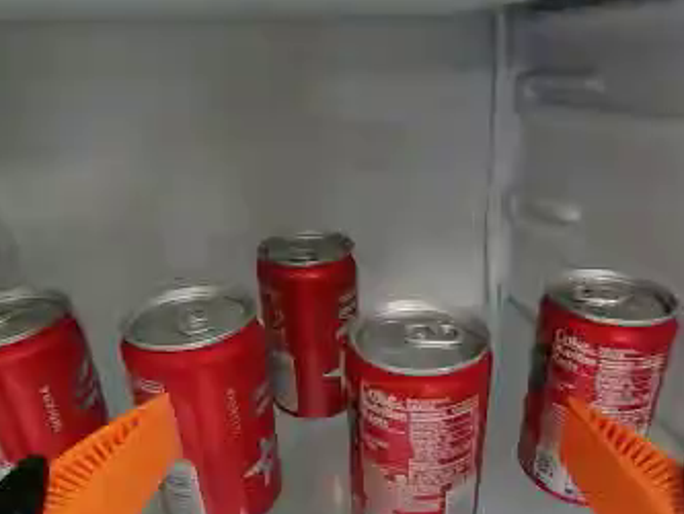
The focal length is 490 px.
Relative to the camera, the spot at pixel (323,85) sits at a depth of 36.5 cm.
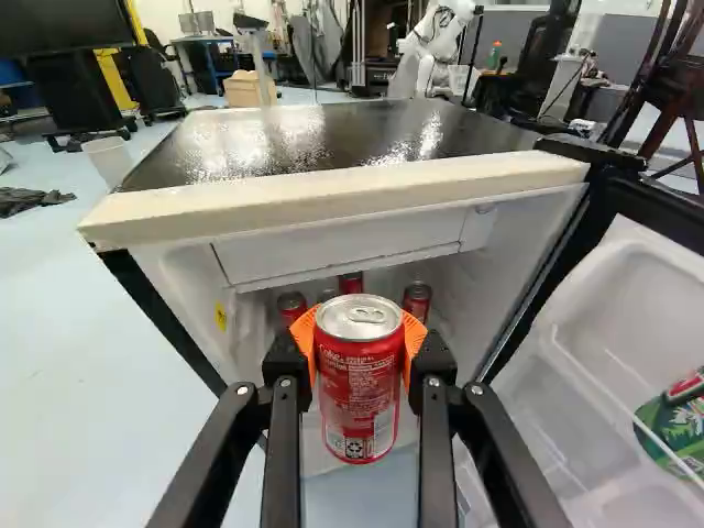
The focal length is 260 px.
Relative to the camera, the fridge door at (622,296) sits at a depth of 26.2 cm.
